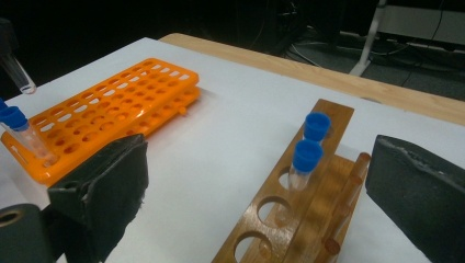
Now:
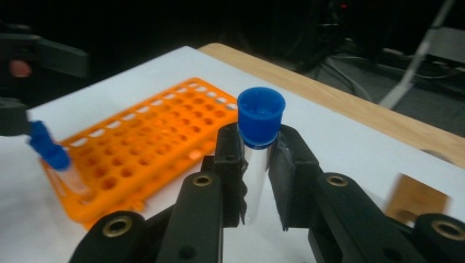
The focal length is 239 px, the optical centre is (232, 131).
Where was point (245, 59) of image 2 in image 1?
[202, 44]
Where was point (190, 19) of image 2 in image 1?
[152, 19]
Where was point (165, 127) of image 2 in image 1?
[122, 100]
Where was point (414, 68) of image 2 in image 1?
[368, 46]
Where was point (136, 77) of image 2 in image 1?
[96, 68]
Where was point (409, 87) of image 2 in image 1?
[367, 64]
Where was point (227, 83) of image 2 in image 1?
[186, 63]
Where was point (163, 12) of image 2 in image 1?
[124, 14]
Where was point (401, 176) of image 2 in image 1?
[318, 101]
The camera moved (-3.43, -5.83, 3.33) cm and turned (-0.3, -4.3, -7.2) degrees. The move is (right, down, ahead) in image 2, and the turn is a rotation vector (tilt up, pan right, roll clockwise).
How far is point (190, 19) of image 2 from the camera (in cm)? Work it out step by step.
Match in image 1: (152, 19)
Lens distortion: small
With the camera's turn undone = (152, 19) rotated by (0.3, 4.3, 7.2) degrees = (186, 12)
Parallax in y = 12 - 19 = -7 px, too small to triangulate
Estimated depth: about 140.9 cm
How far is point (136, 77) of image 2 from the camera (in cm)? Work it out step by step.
Match in image 1: (96, 68)
Lens distortion: small
With the camera's turn undone = (96, 68) rotated by (0.3, 4.3, 7.2) degrees = (127, 54)
Parallax in y = 54 - 77 = -23 px
Pixels from centre = 54 - 131 = -77 px
Depth = (focal length * move down - pixels from centre * move ahead) / parallax = (239 * (-5.83) - (-77) * 3.33) / (-23) = (-1393.37 - (-256.41)) / (-23) = -1136.96 / (-23) = 49.4 cm
